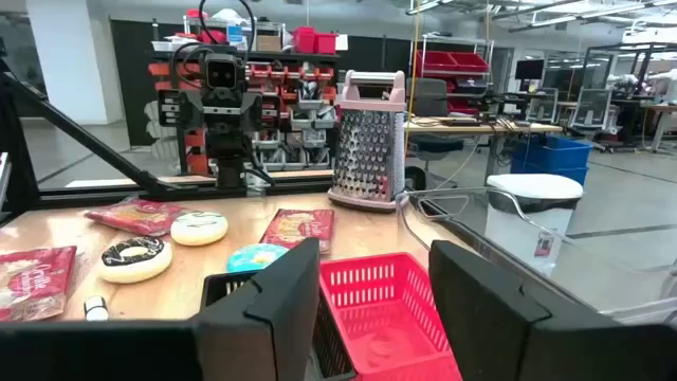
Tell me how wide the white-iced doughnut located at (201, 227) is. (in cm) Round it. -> 8 centimetres
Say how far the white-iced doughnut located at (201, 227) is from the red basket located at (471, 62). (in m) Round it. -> 4.90 metres
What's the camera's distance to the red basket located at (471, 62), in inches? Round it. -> 181 inches
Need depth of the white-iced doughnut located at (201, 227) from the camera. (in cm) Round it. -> 51 centimetres
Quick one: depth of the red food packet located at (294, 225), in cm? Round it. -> 58 centimetres
